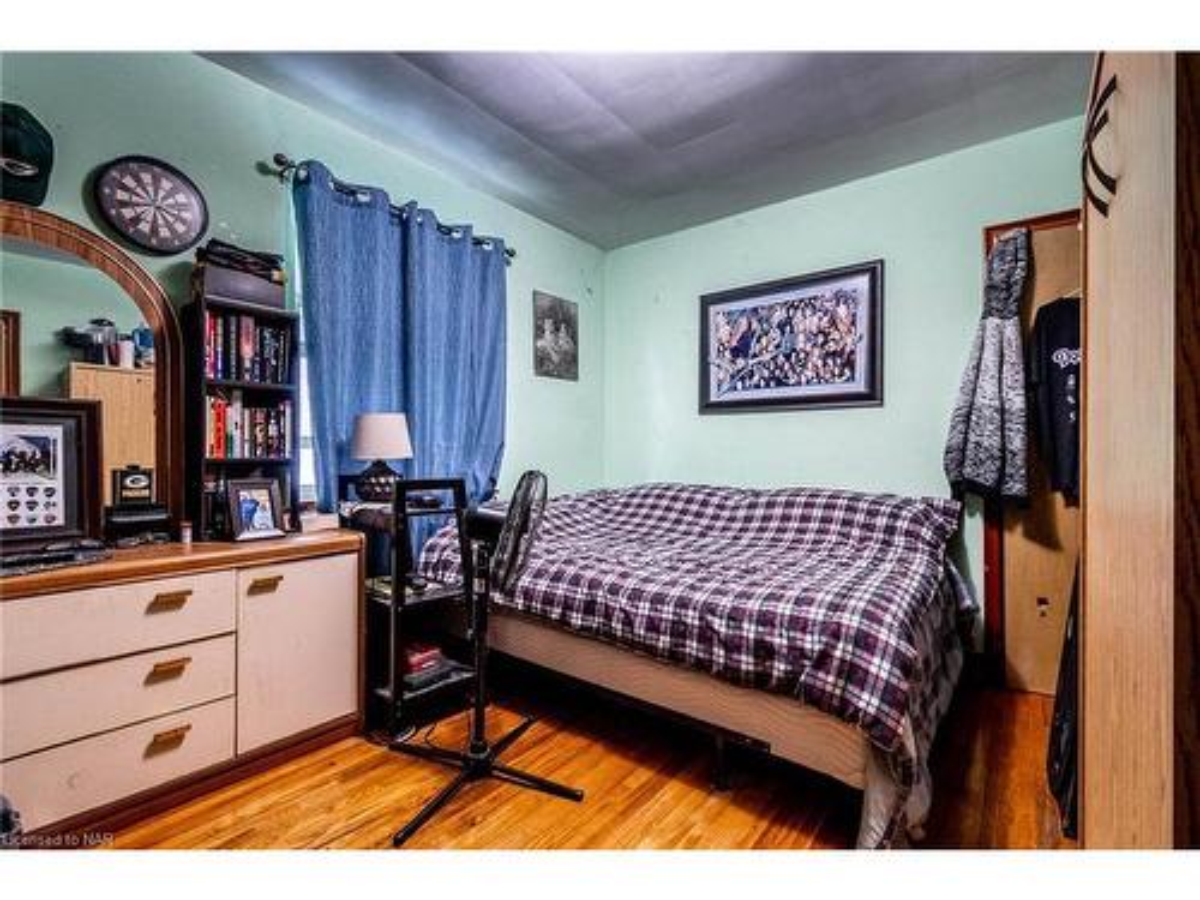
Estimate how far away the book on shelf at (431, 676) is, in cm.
201.9
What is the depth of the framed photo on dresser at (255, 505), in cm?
182.8
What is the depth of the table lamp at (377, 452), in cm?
215.6
